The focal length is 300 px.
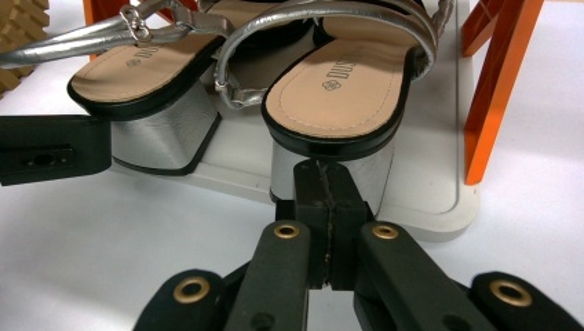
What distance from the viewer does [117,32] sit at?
0.390 feet

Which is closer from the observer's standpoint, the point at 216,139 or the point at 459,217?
the point at 459,217

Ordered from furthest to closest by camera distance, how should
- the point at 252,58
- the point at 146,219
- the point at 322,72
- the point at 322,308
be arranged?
the point at 252,58 → the point at 146,219 → the point at 322,308 → the point at 322,72

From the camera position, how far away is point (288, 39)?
9.23 inches

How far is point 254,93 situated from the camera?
176 millimetres

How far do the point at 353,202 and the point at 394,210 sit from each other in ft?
0.28

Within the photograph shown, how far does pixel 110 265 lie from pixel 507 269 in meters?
0.19

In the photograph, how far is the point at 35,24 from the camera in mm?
268

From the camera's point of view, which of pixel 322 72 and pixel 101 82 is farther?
pixel 101 82

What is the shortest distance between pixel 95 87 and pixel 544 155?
0.23 meters

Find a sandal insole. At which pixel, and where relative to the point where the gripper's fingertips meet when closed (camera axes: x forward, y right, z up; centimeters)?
[336,86], offset (-1.1, 0.6, 3.3)

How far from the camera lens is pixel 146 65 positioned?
14.4cm

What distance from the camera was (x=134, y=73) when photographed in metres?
0.14

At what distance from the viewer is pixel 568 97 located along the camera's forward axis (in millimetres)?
188

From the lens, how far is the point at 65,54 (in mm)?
118

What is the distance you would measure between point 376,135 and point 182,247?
0.12 metres

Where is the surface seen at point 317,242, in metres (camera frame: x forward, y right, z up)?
(0.070, 0.006, -0.018)

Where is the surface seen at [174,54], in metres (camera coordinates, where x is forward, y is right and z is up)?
(0.149, -0.058, 0.055)
